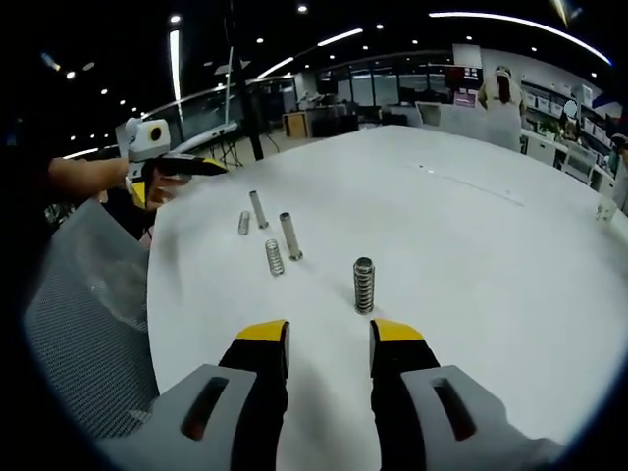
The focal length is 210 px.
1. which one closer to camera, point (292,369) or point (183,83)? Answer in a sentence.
Point (292,369) is nearer the lens.
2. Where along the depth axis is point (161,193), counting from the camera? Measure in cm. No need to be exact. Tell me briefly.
30 cm from the camera.
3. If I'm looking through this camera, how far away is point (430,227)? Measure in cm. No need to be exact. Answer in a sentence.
It's roughly 25 cm from the lens.
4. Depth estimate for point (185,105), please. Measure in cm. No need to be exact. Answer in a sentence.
The camera is 385 cm from point (185,105).
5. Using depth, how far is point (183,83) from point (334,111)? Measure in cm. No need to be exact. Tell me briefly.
Somewhere around 415 cm.
